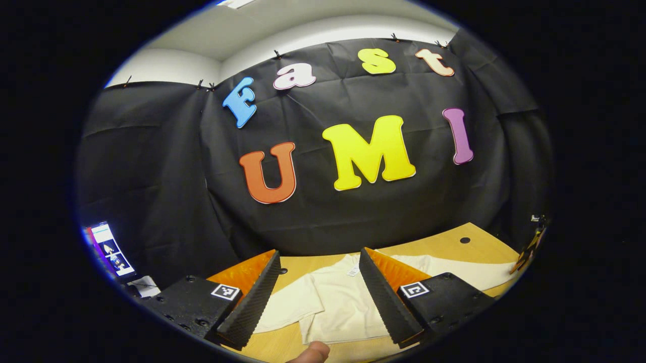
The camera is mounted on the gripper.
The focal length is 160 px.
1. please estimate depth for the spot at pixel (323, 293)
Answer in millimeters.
417 mm.
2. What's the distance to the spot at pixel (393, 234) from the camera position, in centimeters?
63.6 cm from the camera.
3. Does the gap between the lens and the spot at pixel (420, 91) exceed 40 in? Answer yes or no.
no
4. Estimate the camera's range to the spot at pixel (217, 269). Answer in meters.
That's 0.685 m.
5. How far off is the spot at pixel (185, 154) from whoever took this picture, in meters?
It's 0.683 m away.
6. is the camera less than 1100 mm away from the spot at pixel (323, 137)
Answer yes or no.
yes
